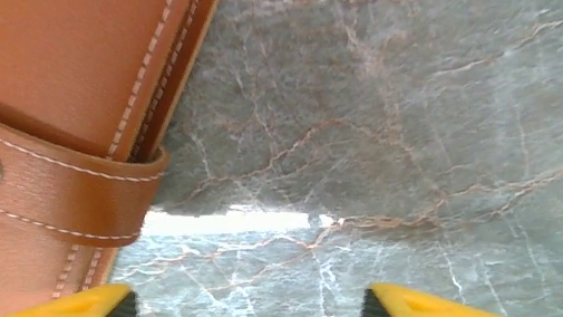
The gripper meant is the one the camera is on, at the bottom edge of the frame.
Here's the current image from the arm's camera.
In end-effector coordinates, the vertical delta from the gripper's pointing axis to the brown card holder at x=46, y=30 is 55 mm up.
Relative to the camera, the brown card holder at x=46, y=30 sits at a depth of 81 mm.
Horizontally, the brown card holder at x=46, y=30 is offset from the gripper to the left.
